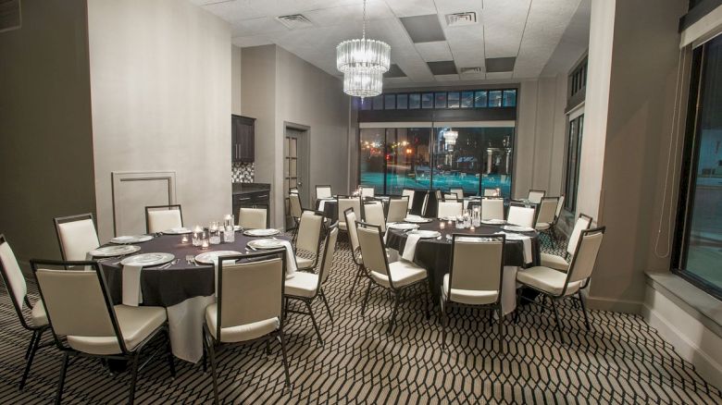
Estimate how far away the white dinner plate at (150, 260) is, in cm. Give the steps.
Edges: (120, 262), (175, 257)
True span ≈ 39.4 cm
Apparent span = √((175 - 120)² + (262 - 257)²) = 55 px
Focal length ≈ 380 px
Distance from the camera = focal length · true span / apparent span = 380 · 39.4 / 55 = 272.2 cm
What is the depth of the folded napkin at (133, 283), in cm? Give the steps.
Edges: (132, 265), (132, 306)
True span ≈ 27.1 cm
Apparent span = 306 - 265 = 41 px
Distance from the camera = focal length · true span / apparent span = 380 · 27.1 / 41 = 251.2 cm
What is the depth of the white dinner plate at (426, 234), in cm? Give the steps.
Edges: (408, 233), (440, 234)
True span ≈ 32.5 cm
Apparent span = √((440 - 408)² + (234 - 233)²) = 32 px
Distance from the camera = focal length · true span / apparent span = 380 · 32.5 / 32 = 385.9 cm
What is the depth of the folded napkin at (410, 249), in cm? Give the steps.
Edges: (414, 233), (406, 261)
True span ≈ 27.8 cm
Apparent span = √((414 - 406)² + (261 - 233)²) = 29 px
Distance from the camera = focal length · true span / apparent span = 380 · 27.8 / 29 = 364.3 cm
